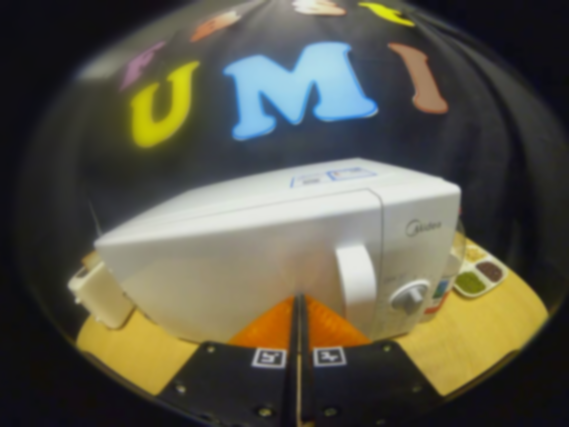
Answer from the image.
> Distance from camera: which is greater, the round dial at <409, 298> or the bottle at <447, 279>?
the bottle
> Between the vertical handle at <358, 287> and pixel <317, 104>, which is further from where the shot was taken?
pixel <317, 104>
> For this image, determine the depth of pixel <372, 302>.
about 10.0cm
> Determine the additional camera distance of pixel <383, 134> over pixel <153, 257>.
about 25.4cm
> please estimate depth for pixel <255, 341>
about 7.7cm
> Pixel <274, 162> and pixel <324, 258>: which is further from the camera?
pixel <274, 162>
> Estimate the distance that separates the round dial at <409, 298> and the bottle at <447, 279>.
about 8.0cm
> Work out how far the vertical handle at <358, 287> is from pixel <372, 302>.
about 1.9cm
